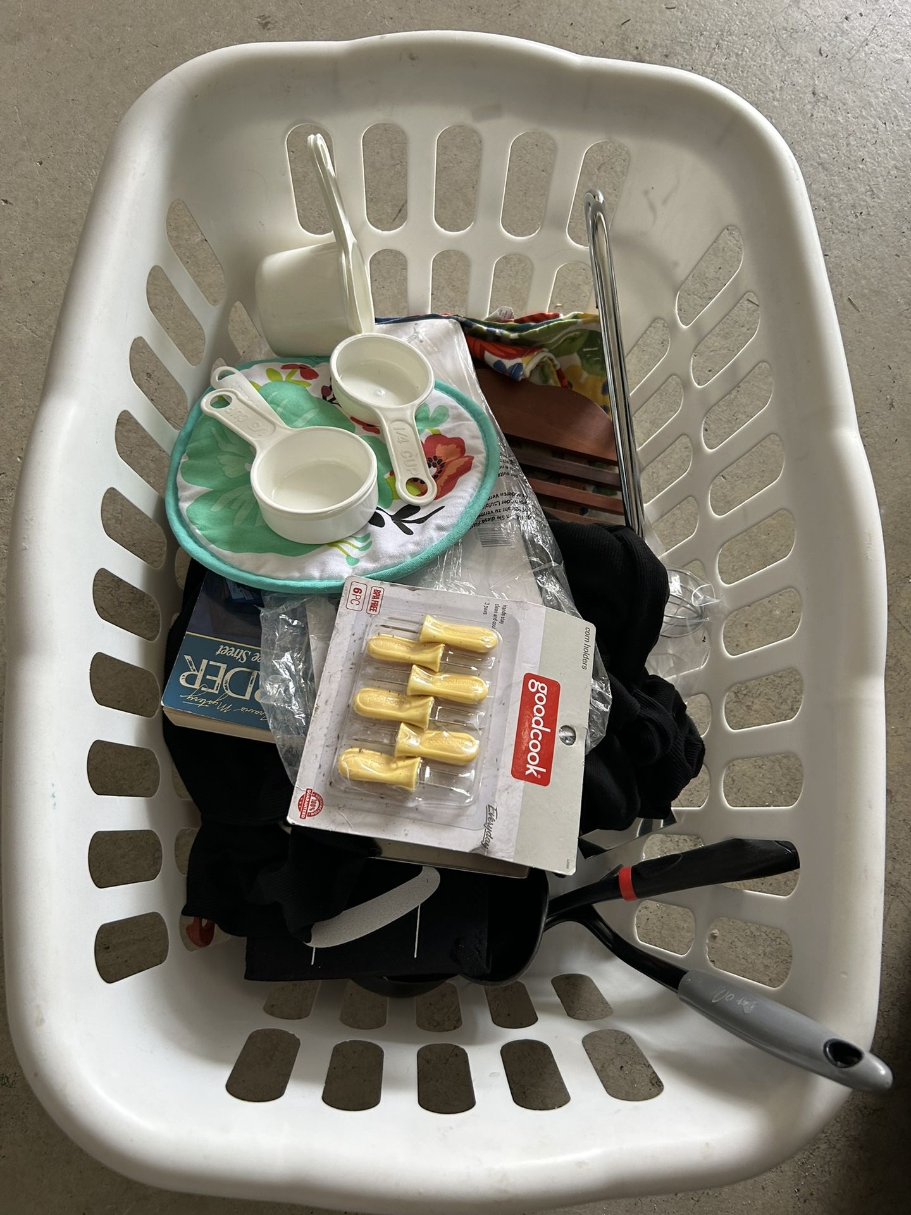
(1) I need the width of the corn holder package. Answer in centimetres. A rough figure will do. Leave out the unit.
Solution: 15
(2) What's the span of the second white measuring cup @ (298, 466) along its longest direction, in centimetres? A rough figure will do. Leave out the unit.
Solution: 13
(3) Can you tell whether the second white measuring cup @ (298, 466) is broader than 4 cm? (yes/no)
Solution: yes
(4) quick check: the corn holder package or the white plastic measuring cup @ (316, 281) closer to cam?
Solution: corn holder package
